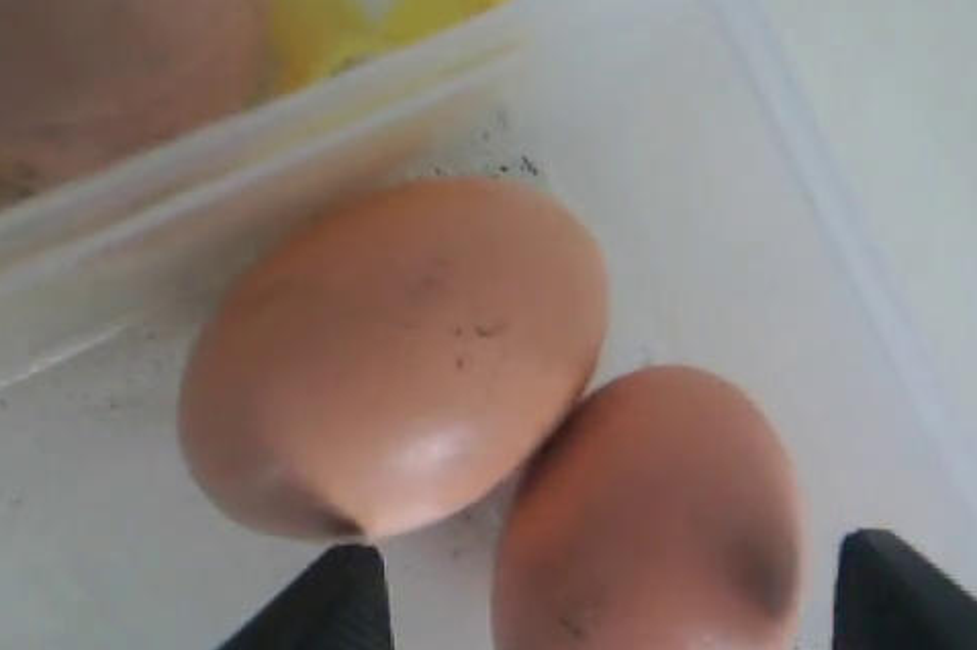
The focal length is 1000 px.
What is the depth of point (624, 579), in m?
0.121
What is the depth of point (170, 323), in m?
0.146
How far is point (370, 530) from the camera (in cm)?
11.9
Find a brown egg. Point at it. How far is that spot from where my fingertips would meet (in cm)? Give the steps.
Where the fingertips would meet: pixel (610, 615), depth ≈ 12.0 cm
Brown egg: pixel (648, 554), depth ≈ 12.2 cm
Ahead = object depth − fingertip depth = 12.2 − 12.0 = 0.2 cm
Right of the fingertips ≈ 0.5 cm
Down from the fingertips ≈ -0.7 cm
Total distance = √(ahead² + right² + down²) = √(0.2² + 0.5² + (-0.7)²) = 0.9 cm
